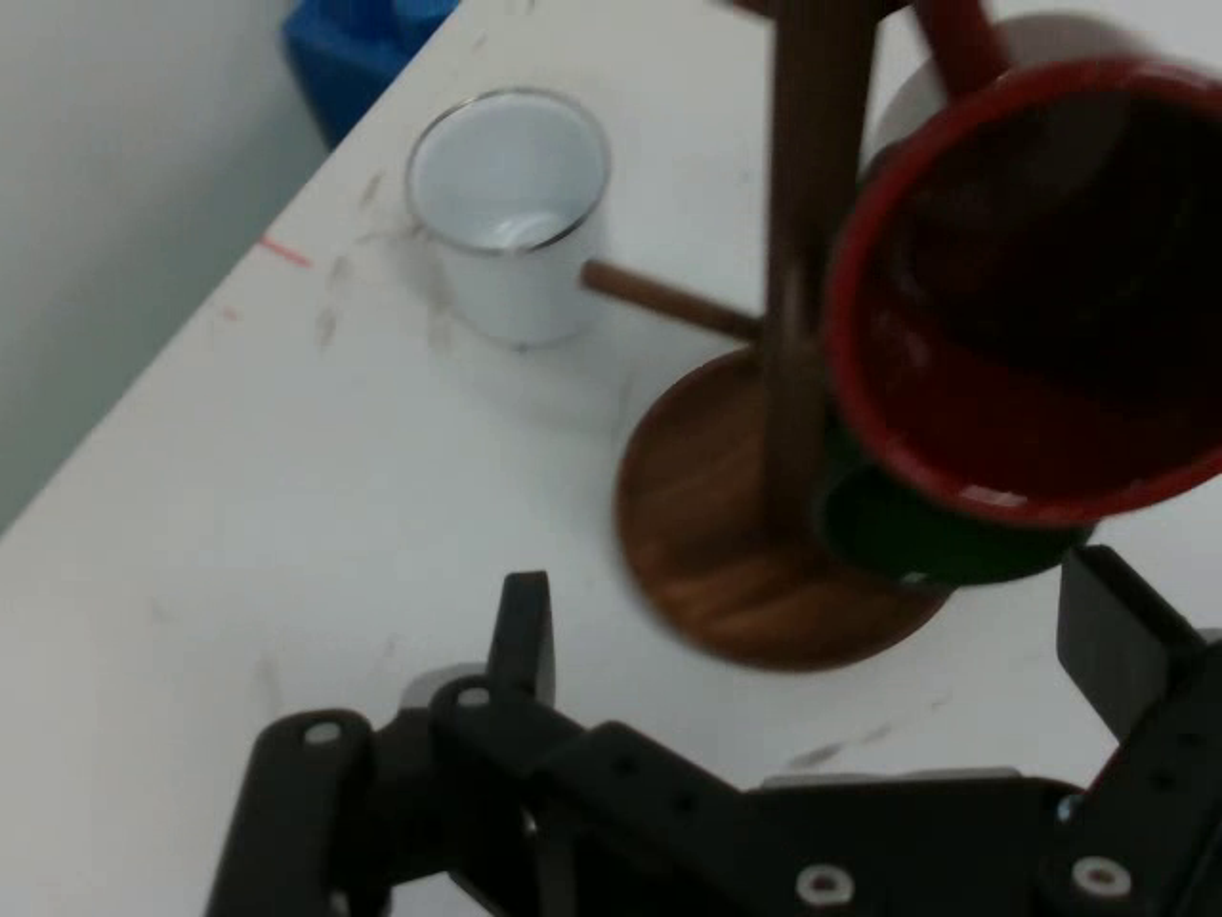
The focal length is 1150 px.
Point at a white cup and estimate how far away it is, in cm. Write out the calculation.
Pixel: (506, 209)
Opposite edges: (490, 338), (516, 91)
Span in pixels = √((516 - 490)² + (338 - 91)²) = 248 px
Real span ≈ 10.3 cm
Distance = focal length × real span / span in pixels = 1150 × 10.3 / 248 = 47.8 cm
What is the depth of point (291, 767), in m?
0.124
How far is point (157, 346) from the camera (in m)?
0.719
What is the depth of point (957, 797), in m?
0.113
